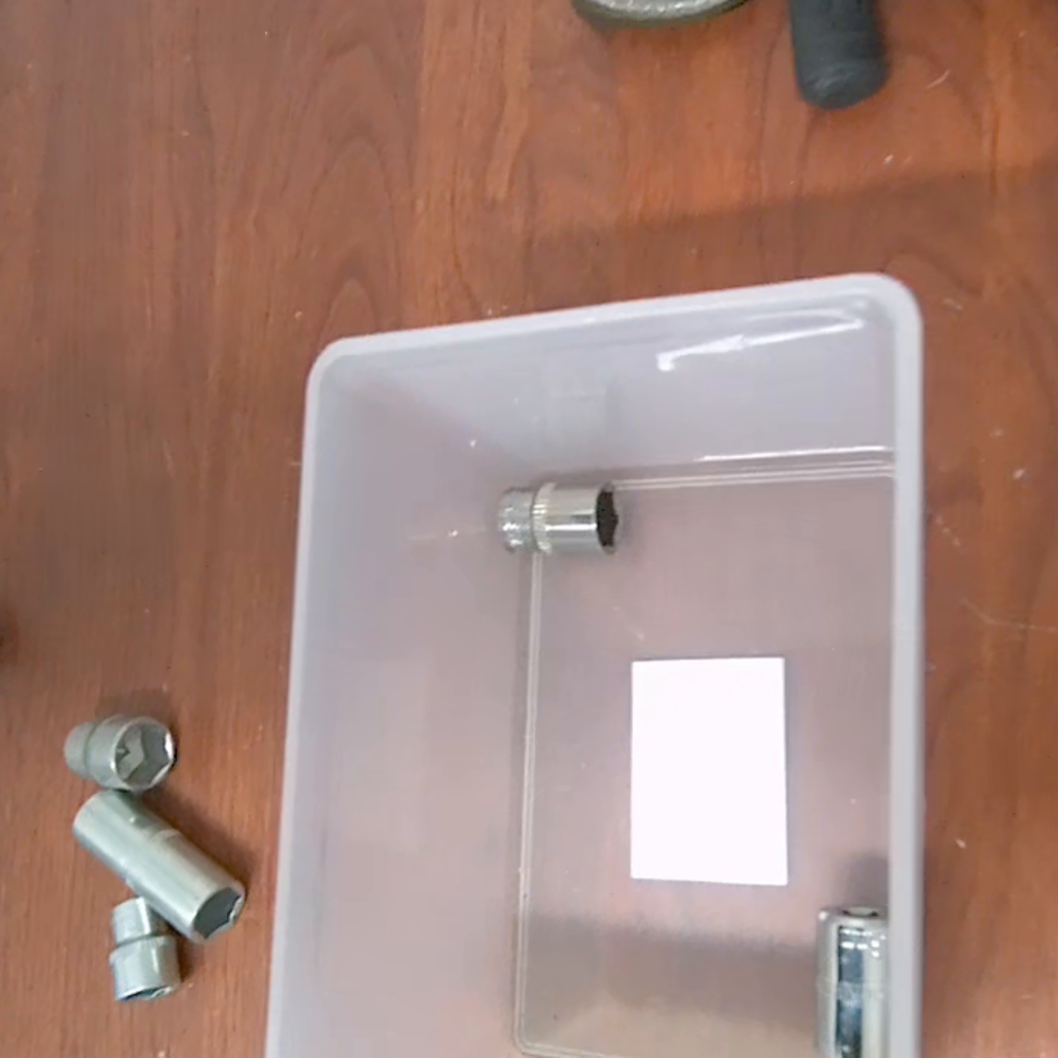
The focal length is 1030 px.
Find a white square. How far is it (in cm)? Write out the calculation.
Position in the image: (703, 715)
Edge pixels: (631, 771), (784, 771)
Size in the image = 784 - 631 = 153 px
True size: about 3.4 cm
Distance from the camera = focal length * true size / size in the image = 1030 * 3.4 / 153 = 22.9 cm
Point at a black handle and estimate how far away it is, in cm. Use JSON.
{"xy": [836, 29], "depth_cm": 22.5}
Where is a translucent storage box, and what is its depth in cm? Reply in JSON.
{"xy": [601, 759], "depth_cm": 23.6}
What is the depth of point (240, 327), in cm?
29.3
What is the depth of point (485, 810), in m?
0.23
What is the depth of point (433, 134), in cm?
27.7
